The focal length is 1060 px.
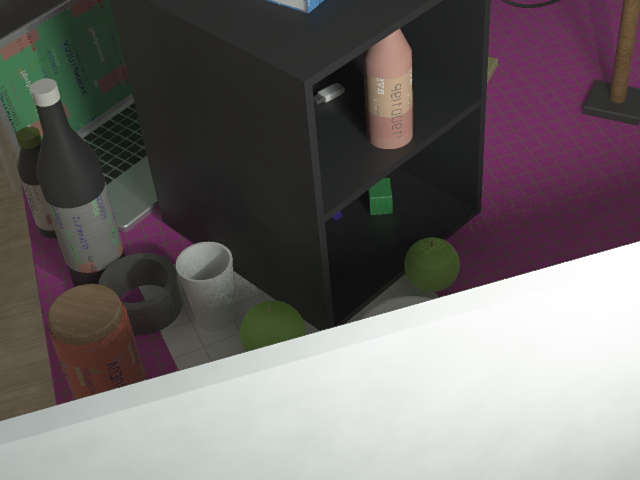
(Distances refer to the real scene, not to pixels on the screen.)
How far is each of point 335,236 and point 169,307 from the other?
243 mm

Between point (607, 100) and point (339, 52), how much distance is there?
0.649 metres

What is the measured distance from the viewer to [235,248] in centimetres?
134.0

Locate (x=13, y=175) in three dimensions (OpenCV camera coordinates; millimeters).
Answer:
(-762, -160, 2633)

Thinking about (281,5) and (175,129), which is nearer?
(281,5)

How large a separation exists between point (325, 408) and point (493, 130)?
2.845 ft

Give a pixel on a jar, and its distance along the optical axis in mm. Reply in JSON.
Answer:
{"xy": [94, 341], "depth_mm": 1127}

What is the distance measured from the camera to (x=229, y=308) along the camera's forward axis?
1.290m

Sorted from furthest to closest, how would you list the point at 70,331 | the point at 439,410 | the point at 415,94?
the point at 415,94 > the point at 70,331 > the point at 439,410

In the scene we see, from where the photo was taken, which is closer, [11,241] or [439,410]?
[439,410]

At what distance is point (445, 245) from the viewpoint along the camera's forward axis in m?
1.302

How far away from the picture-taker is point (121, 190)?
1500mm

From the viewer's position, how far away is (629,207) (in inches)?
55.86

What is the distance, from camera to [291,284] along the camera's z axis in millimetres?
1282

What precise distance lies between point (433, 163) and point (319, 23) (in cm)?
38.2

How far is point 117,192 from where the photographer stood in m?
1.498

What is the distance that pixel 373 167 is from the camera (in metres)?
1.212

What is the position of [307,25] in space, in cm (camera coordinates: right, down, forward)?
(-1.3, -22.3, 110.0)
